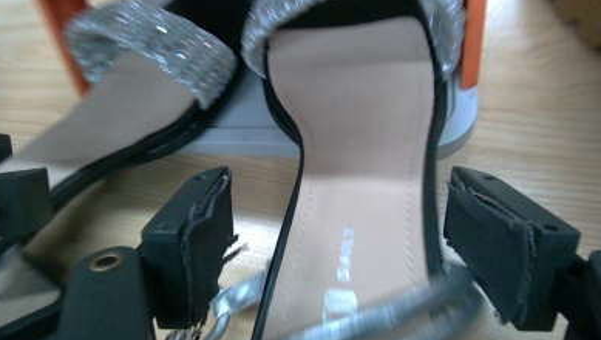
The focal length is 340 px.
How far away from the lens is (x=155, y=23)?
159mm

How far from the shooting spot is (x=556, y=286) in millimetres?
65

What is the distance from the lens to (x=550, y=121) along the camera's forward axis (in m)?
0.142

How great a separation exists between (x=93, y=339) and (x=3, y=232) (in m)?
0.101

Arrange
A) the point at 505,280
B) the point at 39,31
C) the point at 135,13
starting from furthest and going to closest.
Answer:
1. the point at 39,31
2. the point at 135,13
3. the point at 505,280

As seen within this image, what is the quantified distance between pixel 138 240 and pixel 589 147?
8.50 inches

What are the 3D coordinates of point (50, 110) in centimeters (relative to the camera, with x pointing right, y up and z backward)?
(-18.7, 4.5, -25.5)

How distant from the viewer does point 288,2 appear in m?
0.145

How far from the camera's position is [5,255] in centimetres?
17.4

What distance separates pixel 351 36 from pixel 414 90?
0.045 m

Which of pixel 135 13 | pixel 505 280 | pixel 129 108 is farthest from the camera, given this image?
pixel 129 108

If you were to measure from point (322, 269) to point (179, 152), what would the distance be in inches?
5.07

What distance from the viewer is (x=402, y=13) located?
156 mm

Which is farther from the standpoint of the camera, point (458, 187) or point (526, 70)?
point (526, 70)

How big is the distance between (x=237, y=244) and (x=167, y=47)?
0.323 feet

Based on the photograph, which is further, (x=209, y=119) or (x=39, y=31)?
(x=39, y=31)

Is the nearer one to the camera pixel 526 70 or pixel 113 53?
pixel 526 70

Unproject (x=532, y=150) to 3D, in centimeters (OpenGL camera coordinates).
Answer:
(9.9, 0.8, -13.9)

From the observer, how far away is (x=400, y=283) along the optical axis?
0.307ft

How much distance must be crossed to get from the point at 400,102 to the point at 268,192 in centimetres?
7.7

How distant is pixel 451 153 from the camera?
0.149 meters

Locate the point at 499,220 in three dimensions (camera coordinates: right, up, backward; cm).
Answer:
(4.4, -1.1, -7.2)

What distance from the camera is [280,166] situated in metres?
0.174
